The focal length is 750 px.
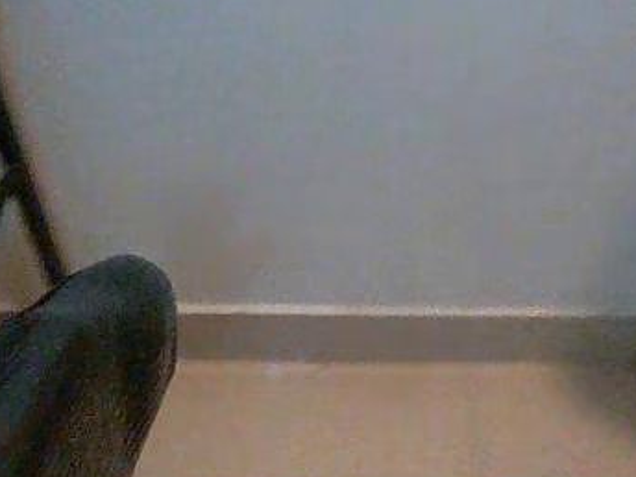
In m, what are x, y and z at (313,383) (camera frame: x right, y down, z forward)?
(-0.005, 0.191, 0.999)

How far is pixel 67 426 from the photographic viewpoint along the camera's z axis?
0.069 m

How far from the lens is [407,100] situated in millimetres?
728

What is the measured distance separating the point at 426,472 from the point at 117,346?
2.878 ft

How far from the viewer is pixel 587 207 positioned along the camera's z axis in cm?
79.7

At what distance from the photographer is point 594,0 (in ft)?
2.106

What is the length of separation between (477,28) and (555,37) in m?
0.072

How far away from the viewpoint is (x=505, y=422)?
952mm

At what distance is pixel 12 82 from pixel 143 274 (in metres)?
0.715

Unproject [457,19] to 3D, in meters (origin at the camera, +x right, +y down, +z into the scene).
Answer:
(0.126, -0.197, 0.665)

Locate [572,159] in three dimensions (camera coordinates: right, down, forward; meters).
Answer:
(0.263, -0.081, 0.760)

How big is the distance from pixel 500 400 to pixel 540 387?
0.203ft

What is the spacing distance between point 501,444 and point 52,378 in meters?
0.927

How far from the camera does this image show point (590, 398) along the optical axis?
97.6cm

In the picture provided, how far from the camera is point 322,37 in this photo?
2.258 ft

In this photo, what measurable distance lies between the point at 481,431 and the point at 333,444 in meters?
0.187

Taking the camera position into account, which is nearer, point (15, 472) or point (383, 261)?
point (15, 472)

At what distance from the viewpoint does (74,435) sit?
71 mm

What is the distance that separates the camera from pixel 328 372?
101.2cm
